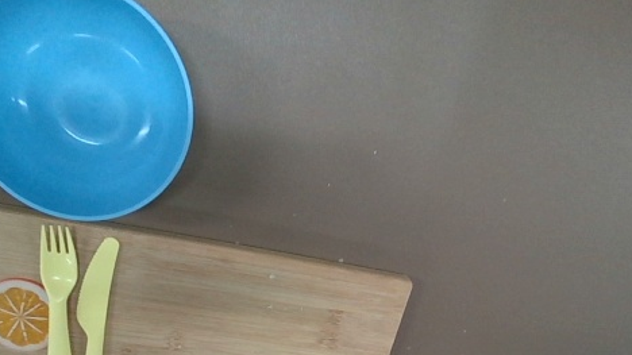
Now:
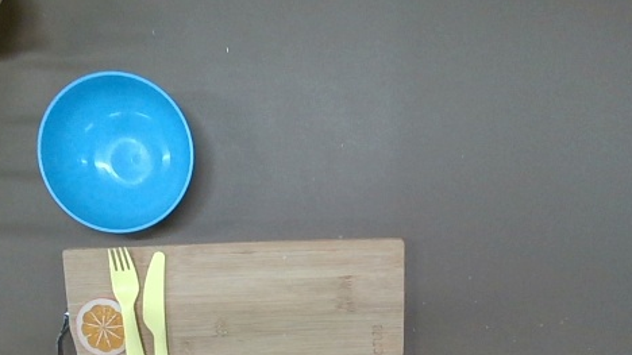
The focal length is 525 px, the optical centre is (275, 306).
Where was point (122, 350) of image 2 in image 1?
[42, 346]
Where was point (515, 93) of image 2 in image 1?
[585, 141]
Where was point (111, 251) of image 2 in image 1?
[45, 225]
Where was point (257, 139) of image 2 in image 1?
[271, 117]
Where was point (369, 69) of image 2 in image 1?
[437, 63]
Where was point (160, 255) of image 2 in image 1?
[112, 242]
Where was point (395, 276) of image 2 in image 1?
[390, 319]
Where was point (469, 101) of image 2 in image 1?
[534, 137]
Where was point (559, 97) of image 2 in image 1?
[628, 159]
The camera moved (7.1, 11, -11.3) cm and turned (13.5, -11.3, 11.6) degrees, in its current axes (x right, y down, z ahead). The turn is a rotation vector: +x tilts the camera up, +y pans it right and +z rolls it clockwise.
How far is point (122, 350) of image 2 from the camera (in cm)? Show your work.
Match in image 1: (42, 346)
Lens distortion: small
With the camera's turn undone = (42, 346) rotated by (-13.5, 11.3, -11.6) degrees = (173, 504)
Shift in y = 504 - 350 = 154 px
Pixels from centre = 504 - 306 = 198 px
Depth = (focal length · move down - pixels from centre · move ahead) / shift = (525 · 11 - 198 · (-11.3)) / 154 = (5775 - (-2237.4)) / 154 = 8012.4 / 154 = 52.0 cm
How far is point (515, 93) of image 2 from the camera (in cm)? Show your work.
Match in image 1: (585, 141)
Lens distortion: small
With the camera's turn undone = (585, 141) rotated by (-13.5, 11.3, -11.6) degrees = (685, 183)
Shift in x = 685 - 515 = 170 px
Pixels from centre = 685 - 275 = 410 px
Depth = (focal length · move right - pixels from centre · move ahead) / shift = (525 · 7.1 - 410 · (-11.3)) / 170 = (3727.5 - (-4633)) / 170 = 8360.5 / 170 = 49.2 cm
